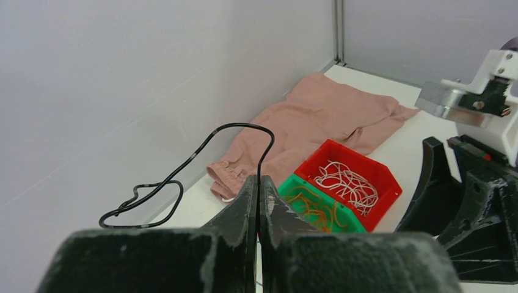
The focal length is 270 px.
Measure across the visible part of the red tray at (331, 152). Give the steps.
Physical span ≈ 18.1 cm
Edges: (316, 151), (388, 208)
Span in the image = sqrt((388 - 316)^2 + (208 - 151)^2) = 92 px
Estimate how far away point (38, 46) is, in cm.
40.0
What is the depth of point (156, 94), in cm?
56.0
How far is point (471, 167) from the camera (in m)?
0.208
